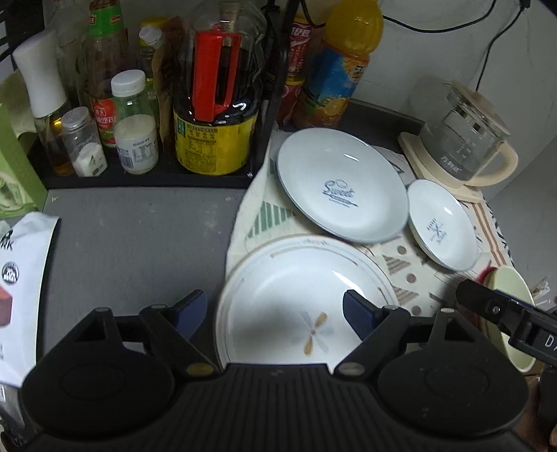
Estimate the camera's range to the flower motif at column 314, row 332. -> 25.3 centimetres from the camera.
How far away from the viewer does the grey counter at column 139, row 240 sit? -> Its depth is about 26.7 centimetres.
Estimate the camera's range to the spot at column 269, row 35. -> It's about 20.3 centimetres away.
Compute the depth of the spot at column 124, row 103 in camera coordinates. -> The depth is 21.9 centimetres.
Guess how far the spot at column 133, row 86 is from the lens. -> Approximately 20.4 centimetres.
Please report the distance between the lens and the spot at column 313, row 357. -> It's 23.9 centimetres away.
